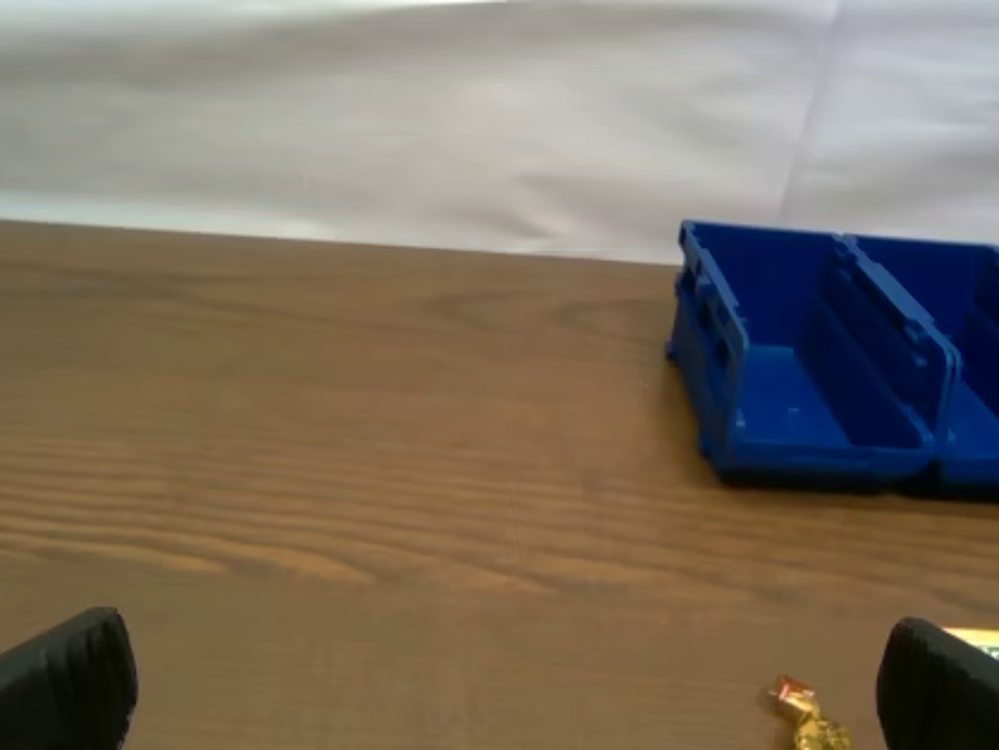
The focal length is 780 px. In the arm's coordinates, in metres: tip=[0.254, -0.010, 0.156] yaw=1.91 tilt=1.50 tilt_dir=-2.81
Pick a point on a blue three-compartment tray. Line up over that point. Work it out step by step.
Blue three-compartment tray: at (954, 366)
Where the gripper would land: below the picture
Offset right in the picture ~ 0.203 m
Offset up in the picture ~ 0.250 m
Picture right, in the arm's axes = (cos(yaw), sin(yaw)) = (cos(1.91), sin(1.91)) = (-0.333, 0.943)
Picture up, in the arm's axes = (-sin(yaw), cos(yaw)) = (-0.943, -0.333)
Move = offset right * picture right + offset up * picture up = 0.203 * (-0.333, 0.943) + 0.250 * (-0.943, -0.333) = (-0.303, 0.108) m
Target = tip + move = (0.254, -0.010) + (-0.303, 0.108) = (-0.049, 0.098) m
Length of the move = sqrt((-0.303)**2 + 0.108**2) = 0.322 m
Already lined up (within 0.02 m)? 0.322 >= 0.02, so no
